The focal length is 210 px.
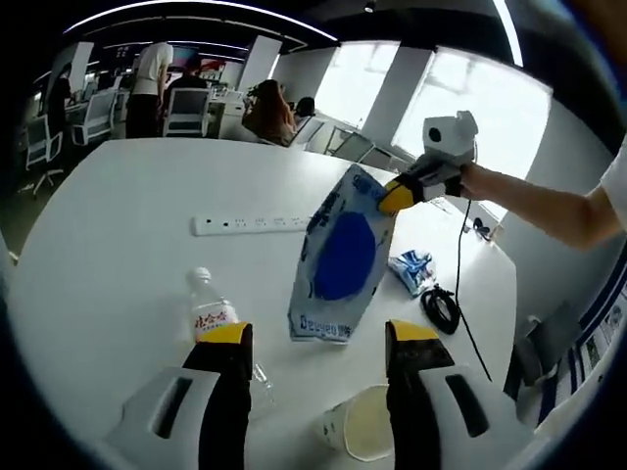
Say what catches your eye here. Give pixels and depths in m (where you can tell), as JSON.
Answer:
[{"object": "white power strip", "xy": [255, 223], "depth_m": 0.388}, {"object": "coiled black cable", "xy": [442, 308]}, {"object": "blue disc", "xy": [338, 257], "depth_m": 0.234}, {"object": "paper cup", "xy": [358, 431]}, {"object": "red label", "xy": [216, 317], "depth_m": 0.164}, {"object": "small blue packet", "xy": [411, 269], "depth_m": 0.407}]

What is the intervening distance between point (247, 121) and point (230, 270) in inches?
71.45

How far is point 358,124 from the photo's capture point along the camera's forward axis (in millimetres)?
3042

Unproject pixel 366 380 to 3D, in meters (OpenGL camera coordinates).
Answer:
(0.062, -0.189, -0.212)

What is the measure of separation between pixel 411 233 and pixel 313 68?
5051mm

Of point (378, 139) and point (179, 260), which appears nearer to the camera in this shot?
point (179, 260)

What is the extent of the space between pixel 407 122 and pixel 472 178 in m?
2.736

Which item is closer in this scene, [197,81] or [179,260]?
[179,260]

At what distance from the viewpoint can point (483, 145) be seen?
1587mm

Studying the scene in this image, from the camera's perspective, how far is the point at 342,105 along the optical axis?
3.270 metres

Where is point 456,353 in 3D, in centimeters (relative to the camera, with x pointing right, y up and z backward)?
(26.3, -23.1, -28.1)

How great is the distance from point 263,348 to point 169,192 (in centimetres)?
37.5

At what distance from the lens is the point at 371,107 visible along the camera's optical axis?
2688 millimetres

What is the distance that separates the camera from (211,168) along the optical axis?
50.5 centimetres

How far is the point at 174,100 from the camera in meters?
1.367

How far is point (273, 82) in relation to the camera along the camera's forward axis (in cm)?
155.3

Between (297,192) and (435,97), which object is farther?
(435,97)

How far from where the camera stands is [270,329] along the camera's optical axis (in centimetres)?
23.3
